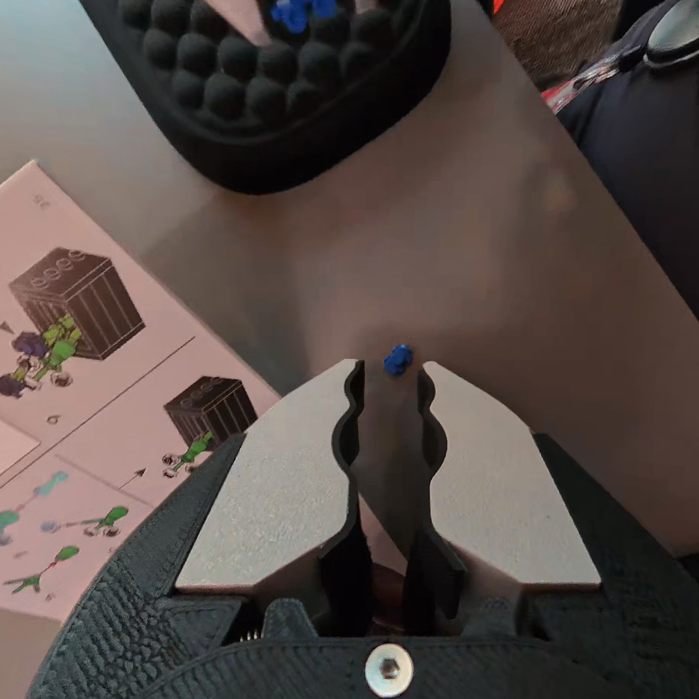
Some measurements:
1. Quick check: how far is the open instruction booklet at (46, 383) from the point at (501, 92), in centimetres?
about 18.5 cm
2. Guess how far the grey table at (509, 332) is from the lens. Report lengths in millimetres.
about 142 mm
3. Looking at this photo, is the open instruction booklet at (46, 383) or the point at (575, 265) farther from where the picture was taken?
the point at (575, 265)
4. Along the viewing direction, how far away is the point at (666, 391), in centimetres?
about 12.5 cm
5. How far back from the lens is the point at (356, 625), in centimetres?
about 12.6 cm
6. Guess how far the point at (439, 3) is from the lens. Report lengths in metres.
about 0.162 m
